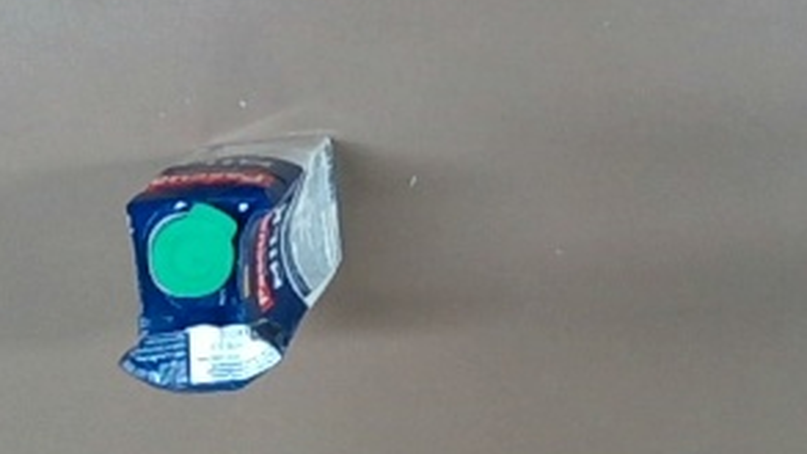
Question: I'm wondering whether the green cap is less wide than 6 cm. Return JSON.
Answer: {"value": true}

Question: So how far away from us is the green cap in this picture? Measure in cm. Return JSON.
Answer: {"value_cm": 40.3}

